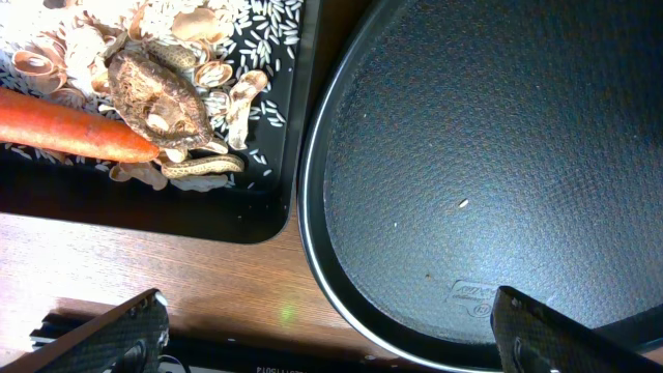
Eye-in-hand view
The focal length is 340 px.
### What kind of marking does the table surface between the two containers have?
It has a wood-grain pattern.

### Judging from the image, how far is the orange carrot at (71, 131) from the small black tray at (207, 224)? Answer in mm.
Roughly 86 mm in a straight line.

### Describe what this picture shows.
A gripper is above a wooden surface holding a black tray with a carrot, white grains and pieces that look like nut shells, next to a nearly empty round-edged black container.

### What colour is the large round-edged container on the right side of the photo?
It is black.

